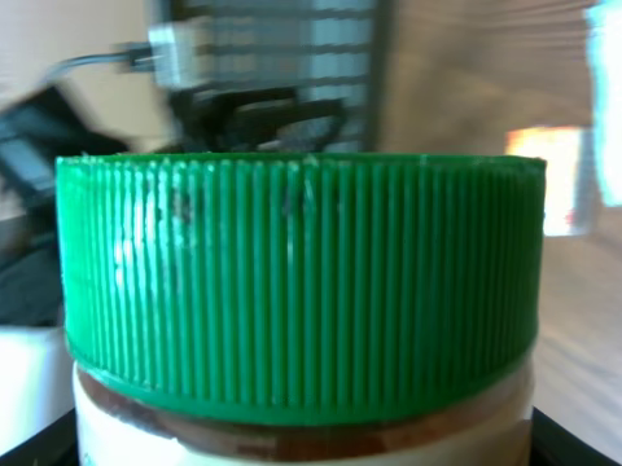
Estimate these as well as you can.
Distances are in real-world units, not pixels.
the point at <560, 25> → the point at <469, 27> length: 102 mm
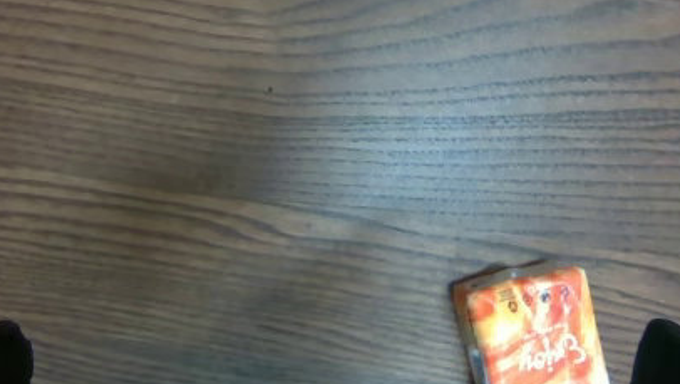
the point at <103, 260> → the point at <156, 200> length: 37 mm
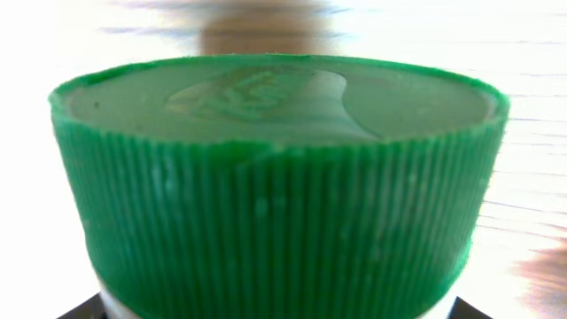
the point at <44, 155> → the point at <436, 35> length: 147 mm
